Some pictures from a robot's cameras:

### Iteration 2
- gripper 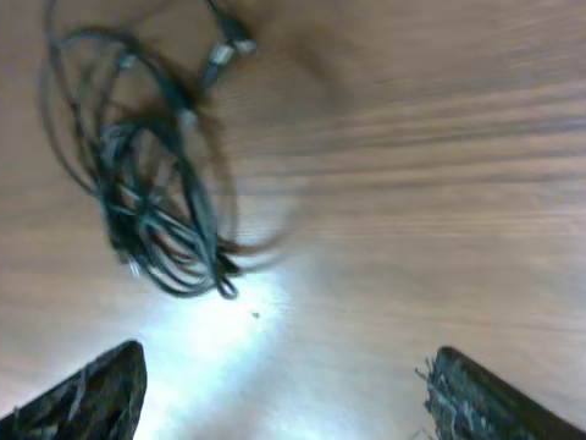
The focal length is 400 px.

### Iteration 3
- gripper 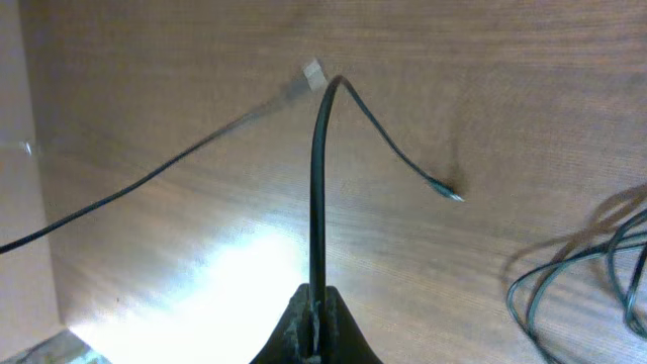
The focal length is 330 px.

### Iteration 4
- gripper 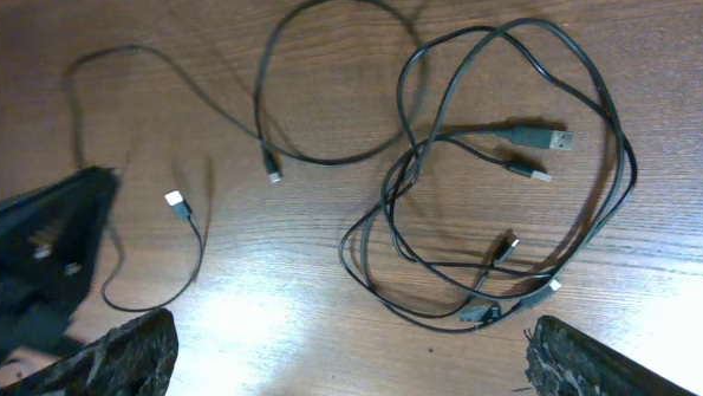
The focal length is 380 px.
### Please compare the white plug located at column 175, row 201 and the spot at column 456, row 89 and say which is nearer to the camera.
spot at column 456, row 89

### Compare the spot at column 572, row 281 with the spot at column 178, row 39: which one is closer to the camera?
spot at column 572, row 281

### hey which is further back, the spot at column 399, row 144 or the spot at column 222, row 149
spot at column 222, row 149

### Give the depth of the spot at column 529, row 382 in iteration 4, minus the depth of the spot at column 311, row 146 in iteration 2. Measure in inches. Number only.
5

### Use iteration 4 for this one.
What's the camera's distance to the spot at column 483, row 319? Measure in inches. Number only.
13

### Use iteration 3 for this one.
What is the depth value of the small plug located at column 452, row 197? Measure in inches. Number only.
10

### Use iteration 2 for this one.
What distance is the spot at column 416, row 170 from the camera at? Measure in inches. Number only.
7

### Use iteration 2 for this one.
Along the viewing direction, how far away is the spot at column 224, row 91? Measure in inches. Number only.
9

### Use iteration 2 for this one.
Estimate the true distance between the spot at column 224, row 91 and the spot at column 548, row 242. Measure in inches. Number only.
7

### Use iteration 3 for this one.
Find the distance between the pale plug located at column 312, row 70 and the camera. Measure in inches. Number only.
12

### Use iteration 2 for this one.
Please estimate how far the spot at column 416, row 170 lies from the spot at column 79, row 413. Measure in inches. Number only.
6

